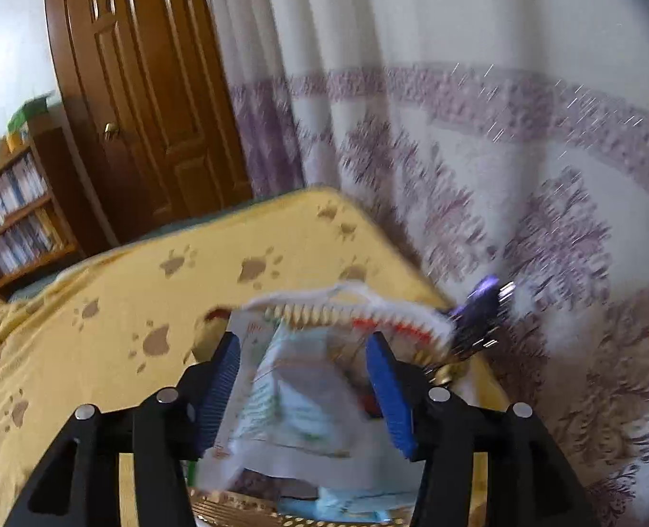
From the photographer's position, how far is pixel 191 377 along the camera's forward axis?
0.265ft

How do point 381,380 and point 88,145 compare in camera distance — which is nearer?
point 381,380

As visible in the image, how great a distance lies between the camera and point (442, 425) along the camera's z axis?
6.3 centimetres

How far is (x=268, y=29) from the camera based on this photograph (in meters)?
0.63

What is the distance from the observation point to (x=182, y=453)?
5.8cm

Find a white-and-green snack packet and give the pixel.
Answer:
[299,406]

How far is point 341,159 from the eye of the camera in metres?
0.47

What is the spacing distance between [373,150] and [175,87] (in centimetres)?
100.9

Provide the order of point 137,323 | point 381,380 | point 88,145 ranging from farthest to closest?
point 88,145
point 137,323
point 381,380

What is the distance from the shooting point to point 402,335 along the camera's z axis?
0.570 feet

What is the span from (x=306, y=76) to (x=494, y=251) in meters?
0.51

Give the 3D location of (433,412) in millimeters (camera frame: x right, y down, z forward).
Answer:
(31, 41, 69)

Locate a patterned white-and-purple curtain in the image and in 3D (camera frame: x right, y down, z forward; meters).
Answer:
(519,191), at (0.152, -0.055, 0.185)

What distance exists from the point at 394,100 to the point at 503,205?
29.7 centimetres

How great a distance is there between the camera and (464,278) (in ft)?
0.83

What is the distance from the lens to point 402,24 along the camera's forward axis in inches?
9.17

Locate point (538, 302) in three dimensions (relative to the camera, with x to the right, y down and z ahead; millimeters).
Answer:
(226, 40, 245)

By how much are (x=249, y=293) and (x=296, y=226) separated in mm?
133

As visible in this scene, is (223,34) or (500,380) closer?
(500,380)
